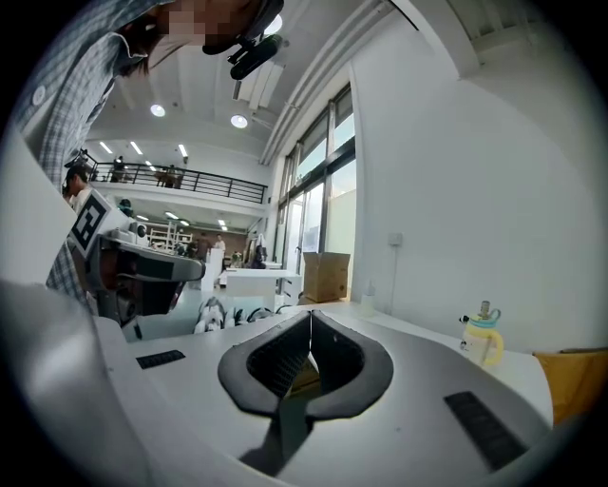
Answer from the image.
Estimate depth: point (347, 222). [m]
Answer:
1.830 m
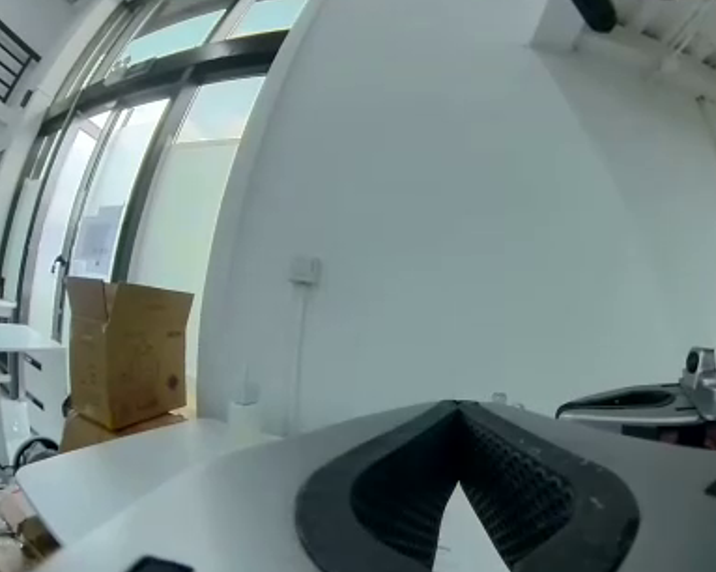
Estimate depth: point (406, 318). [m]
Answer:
0.840 m
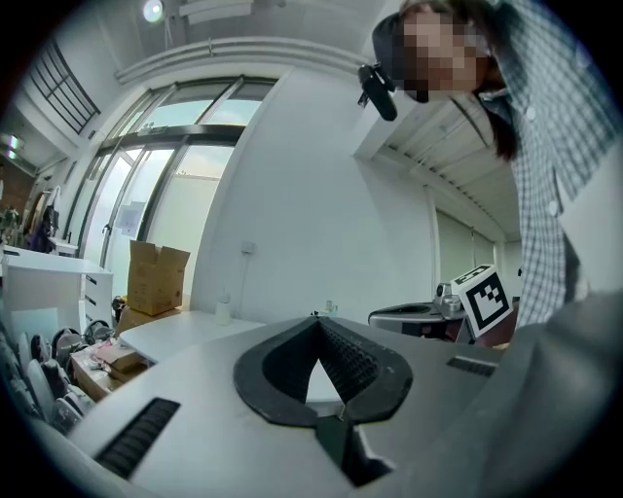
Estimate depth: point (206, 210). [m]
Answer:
1.273 m
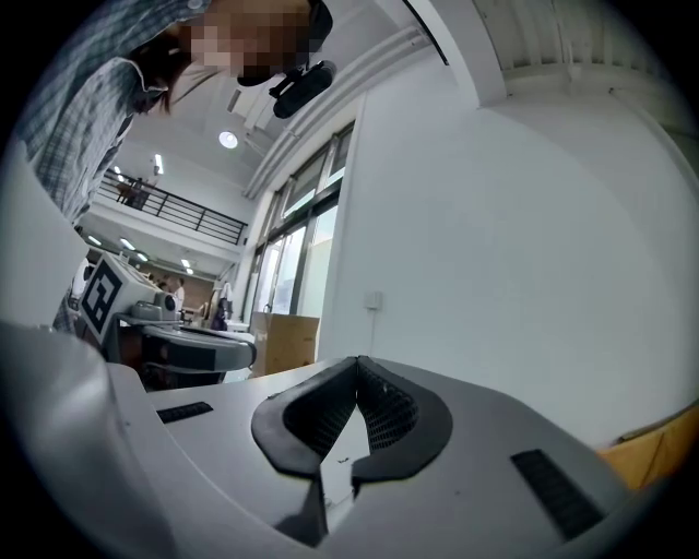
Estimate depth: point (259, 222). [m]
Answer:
3.873 m
